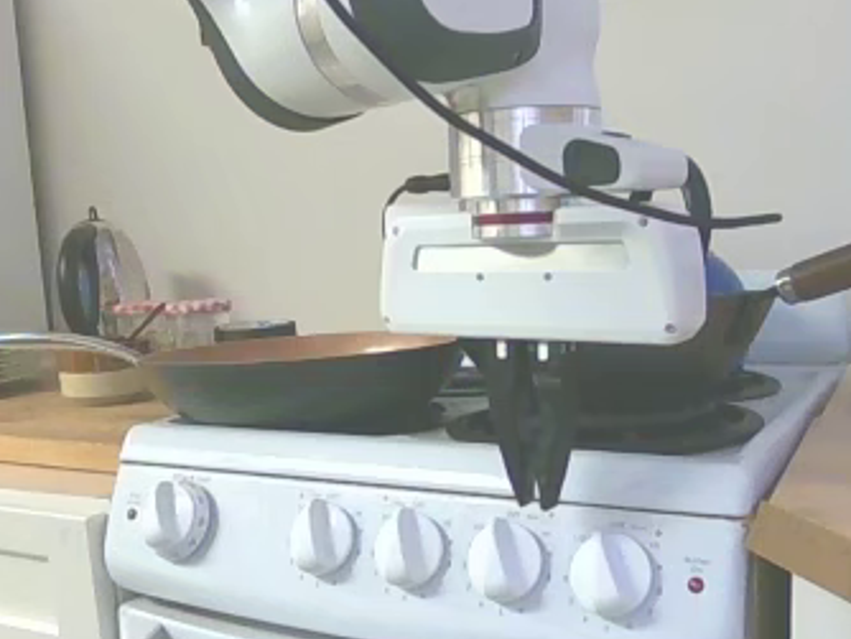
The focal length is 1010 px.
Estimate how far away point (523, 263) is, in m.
0.56
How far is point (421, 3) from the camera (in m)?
0.45
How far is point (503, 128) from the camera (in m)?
0.52
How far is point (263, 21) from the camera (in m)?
0.51
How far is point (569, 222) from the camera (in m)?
0.53
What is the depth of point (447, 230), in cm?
58.4
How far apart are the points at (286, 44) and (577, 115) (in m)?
0.15
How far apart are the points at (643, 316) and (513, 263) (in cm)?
8.5
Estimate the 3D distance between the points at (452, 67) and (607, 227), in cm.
11.6
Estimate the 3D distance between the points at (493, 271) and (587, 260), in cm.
5.9
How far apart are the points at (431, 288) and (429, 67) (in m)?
0.16
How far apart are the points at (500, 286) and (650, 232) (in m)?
0.10
